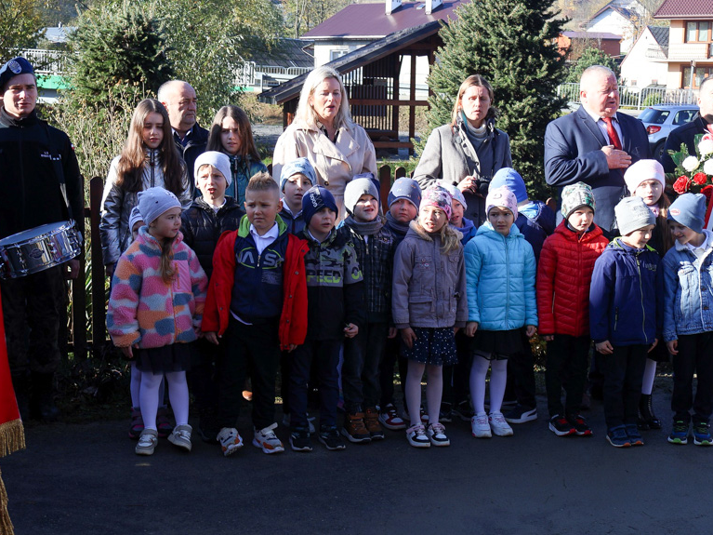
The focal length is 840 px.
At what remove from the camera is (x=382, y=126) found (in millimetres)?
27004

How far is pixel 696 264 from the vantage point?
527 cm

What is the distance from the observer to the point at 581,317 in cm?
529

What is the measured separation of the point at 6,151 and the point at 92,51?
733cm

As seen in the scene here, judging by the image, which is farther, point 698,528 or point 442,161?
point 442,161

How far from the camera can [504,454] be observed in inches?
200

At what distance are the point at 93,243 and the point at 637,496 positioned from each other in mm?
4130

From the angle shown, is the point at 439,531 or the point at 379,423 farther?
the point at 379,423

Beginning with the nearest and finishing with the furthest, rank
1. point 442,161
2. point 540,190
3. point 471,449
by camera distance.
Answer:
1. point 471,449
2. point 442,161
3. point 540,190

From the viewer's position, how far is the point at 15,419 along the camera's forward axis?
10.5 feet

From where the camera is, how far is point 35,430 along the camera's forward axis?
5225mm

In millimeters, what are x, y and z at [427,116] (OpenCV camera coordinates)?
(1416, -3017, 16725)

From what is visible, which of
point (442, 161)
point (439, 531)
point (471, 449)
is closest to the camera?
point (439, 531)

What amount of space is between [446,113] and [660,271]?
1081 centimetres

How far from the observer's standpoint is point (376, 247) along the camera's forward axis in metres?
5.24

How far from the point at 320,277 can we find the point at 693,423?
2.59 meters

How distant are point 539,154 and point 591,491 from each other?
10.8 meters

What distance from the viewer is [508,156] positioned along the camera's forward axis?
6197mm

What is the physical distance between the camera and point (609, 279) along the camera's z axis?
515 centimetres

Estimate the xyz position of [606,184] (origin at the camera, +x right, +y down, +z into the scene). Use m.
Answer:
(1.76, -0.58, 5.84)

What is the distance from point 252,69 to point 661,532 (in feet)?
162

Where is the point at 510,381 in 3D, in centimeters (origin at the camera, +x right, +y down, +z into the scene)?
(111, 82, 601)

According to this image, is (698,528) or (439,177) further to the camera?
(439,177)
